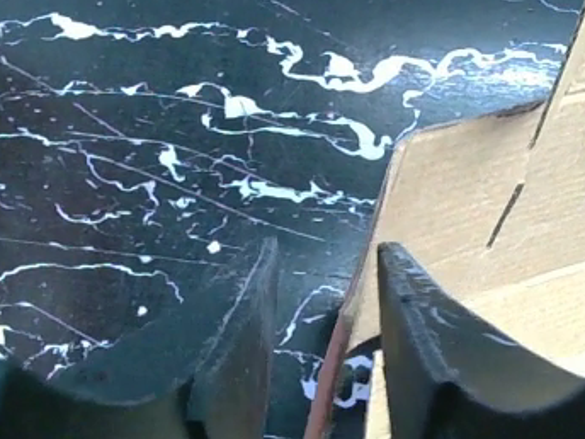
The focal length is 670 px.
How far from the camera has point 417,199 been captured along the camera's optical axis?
0.165m

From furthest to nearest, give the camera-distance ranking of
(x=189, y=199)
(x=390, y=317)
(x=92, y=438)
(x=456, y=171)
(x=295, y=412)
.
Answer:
1. (x=189, y=199)
2. (x=295, y=412)
3. (x=456, y=171)
4. (x=390, y=317)
5. (x=92, y=438)

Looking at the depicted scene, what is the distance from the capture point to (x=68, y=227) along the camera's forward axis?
36.2 centimetres

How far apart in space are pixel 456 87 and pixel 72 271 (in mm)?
233

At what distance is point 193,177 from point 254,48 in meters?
0.084

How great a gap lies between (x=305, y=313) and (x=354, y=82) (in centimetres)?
13.3

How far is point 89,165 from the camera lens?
368 mm

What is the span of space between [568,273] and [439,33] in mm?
188

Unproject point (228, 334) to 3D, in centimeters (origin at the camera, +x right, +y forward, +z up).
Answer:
(-0.9, 9.4, -1.6)

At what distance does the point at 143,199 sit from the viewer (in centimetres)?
36.4

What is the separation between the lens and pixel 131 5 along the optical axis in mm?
388

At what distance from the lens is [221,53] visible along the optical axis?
380 millimetres

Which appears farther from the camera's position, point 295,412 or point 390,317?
point 295,412

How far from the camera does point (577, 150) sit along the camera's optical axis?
0.186 meters

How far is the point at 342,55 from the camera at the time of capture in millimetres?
378

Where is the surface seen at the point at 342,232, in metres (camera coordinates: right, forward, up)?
(0.027, 0.357, -0.006)

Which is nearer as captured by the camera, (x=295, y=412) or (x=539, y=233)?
(x=539, y=233)

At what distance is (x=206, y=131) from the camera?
370mm

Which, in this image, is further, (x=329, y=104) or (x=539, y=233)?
(x=329, y=104)

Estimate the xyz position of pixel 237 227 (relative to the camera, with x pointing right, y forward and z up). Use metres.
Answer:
(-0.029, 0.359, -0.003)

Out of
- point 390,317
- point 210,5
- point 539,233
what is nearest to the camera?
point 390,317

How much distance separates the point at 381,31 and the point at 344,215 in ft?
0.369

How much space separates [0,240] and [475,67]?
0.279 metres
